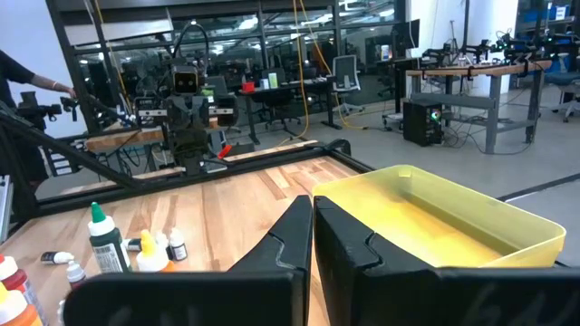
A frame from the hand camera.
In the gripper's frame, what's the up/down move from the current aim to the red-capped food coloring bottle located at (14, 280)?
down 17.1 cm
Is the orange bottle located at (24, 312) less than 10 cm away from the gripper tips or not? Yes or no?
no
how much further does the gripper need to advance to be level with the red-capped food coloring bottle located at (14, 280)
14.9 cm
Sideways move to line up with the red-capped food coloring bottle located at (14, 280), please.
left 29.9 cm
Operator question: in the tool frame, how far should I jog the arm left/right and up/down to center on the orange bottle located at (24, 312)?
left 24.0 cm, then down 15.8 cm
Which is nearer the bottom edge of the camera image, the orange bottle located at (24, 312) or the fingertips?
the orange bottle located at (24, 312)
